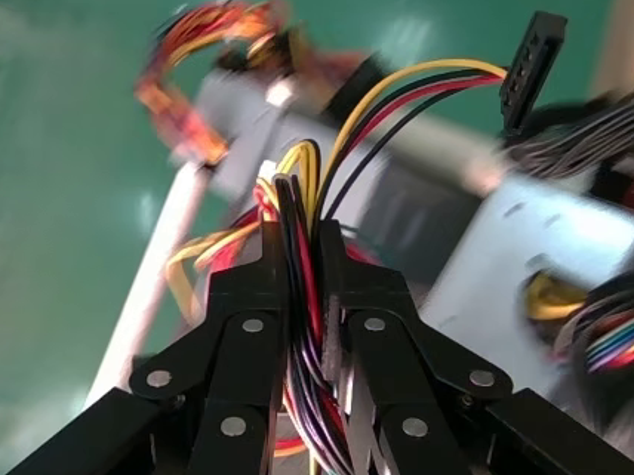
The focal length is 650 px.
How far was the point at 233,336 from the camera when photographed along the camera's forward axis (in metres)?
0.120

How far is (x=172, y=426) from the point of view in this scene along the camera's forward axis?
0.103 metres

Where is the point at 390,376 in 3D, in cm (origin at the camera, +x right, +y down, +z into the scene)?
(1.2, 2.3, 11.0)

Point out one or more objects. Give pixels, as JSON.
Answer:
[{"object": "power supply", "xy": [554, 249]}]

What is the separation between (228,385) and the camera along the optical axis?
0.105m

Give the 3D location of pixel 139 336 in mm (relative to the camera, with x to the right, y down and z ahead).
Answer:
(-167, 93, 594)

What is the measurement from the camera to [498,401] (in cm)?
10.9

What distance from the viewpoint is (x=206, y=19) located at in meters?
0.466

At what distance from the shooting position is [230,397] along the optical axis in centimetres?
10.2

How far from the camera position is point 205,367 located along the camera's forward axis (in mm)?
111

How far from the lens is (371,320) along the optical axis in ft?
0.419
